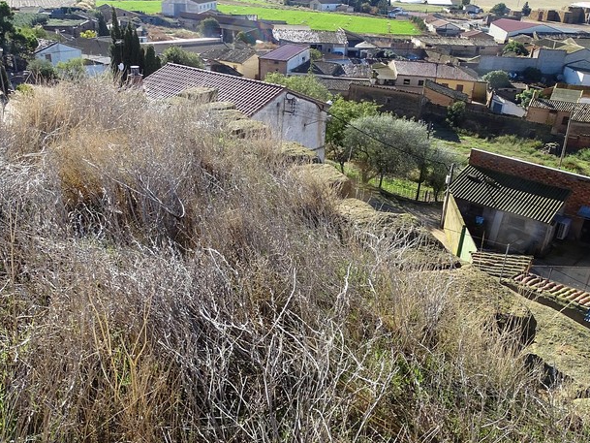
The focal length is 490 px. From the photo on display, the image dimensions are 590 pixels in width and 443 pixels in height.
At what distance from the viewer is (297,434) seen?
5.87 feet

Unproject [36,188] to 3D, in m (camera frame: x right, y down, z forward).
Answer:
(-1.87, -0.24, 3.44)

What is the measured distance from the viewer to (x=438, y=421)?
2.02 metres

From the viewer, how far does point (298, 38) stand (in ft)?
177

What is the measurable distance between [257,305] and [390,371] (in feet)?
2.45

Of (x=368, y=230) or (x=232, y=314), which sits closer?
(x=232, y=314)

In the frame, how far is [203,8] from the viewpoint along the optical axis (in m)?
79.4

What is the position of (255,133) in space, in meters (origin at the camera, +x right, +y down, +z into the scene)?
(-0.47, -1.03, 5.73)

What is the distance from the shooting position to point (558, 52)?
46149 mm

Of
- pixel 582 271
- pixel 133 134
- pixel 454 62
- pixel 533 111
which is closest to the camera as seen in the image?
pixel 133 134

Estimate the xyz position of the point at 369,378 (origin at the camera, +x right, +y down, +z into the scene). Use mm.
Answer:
(333, 706, 2186)

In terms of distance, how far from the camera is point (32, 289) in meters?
2.50

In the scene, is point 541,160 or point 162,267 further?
point 541,160

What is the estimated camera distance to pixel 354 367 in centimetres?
226

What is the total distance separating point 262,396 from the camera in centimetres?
199

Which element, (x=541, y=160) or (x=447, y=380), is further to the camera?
(x=541, y=160)

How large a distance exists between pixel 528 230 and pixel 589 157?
52.5ft

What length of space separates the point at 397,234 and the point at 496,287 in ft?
2.53

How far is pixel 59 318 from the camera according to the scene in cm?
214

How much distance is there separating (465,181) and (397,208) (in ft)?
8.51

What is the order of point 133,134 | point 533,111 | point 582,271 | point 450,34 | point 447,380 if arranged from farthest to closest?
point 450,34 → point 533,111 → point 582,271 → point 133,134 → point 447,380

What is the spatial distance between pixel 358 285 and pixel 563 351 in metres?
2.26

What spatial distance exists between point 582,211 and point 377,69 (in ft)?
90.4
